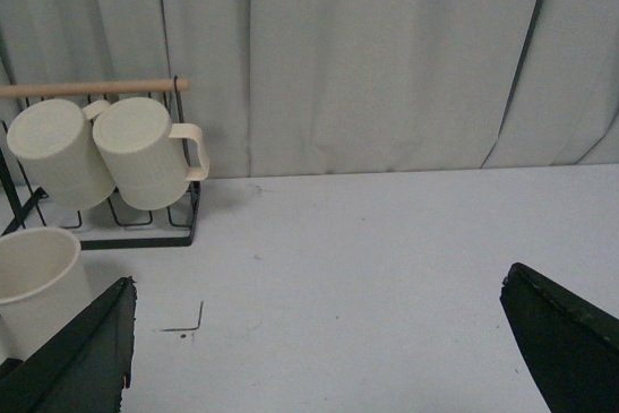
wrist camera vertical offset from the gripper axis to the cup located at <26, 281>
Roughly 217 mm down.
How far is the cup located at <26, 281> beyond where the jaws currently end, along the gripper axis?
Around 232 mm forward.
Need the left-right offset of the cup located at <26, 281> wrt the fingertips.
It's 227 mm to the left.
